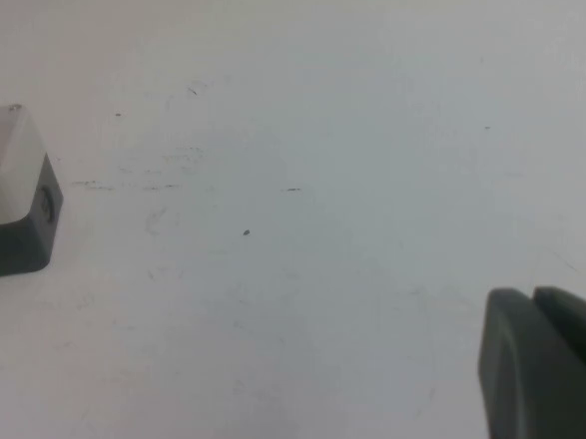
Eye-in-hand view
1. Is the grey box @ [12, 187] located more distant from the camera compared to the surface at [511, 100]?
no
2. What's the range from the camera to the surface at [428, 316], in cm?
about 28.3 centimeters
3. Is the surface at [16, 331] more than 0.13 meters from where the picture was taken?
yes
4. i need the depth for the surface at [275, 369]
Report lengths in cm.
about 26.7 centimeters
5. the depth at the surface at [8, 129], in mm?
about 318 millimeters
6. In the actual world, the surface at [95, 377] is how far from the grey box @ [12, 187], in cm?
about 10.4 centimeters
